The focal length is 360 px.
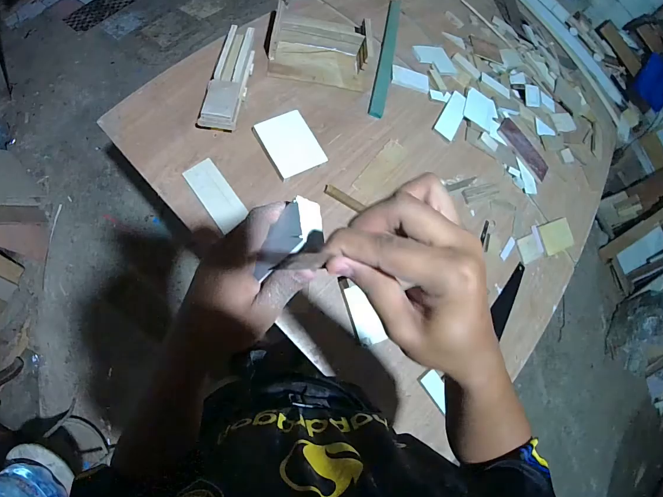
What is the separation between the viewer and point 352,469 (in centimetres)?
26.5

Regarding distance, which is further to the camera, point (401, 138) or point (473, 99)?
point (473, 99)

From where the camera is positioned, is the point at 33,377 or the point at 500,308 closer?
the point at 500,308

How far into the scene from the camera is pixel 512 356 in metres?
0.87

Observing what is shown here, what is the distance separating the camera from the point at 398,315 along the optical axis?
205 millimetres

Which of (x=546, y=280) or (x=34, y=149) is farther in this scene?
(x=34, y=149)

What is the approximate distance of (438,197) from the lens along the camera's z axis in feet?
0.73

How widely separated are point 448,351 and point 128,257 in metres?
1.47

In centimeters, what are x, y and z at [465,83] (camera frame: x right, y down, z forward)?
(44.6, -51.9, 101.8)

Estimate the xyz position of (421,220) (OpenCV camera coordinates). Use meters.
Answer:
(0.051, -0.016, 0.202)

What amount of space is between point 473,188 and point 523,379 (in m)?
1.37

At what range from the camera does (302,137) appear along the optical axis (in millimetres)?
801

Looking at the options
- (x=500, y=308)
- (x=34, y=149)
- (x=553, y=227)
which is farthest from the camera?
(x=34, y=149)

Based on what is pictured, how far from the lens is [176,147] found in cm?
75.1

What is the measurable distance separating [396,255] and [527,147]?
1.09 meters

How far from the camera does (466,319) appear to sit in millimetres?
191

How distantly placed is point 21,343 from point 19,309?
0.511ft

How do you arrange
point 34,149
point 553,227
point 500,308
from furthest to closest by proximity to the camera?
1. point 34,149
2. point 553,227
3. point 500,308

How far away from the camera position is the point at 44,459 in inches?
26.40

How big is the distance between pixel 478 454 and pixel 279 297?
0.823 ft

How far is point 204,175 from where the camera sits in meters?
0.75

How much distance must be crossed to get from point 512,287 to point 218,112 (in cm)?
86.1

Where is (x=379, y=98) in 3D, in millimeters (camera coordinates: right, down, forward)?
(141, -398, 913)
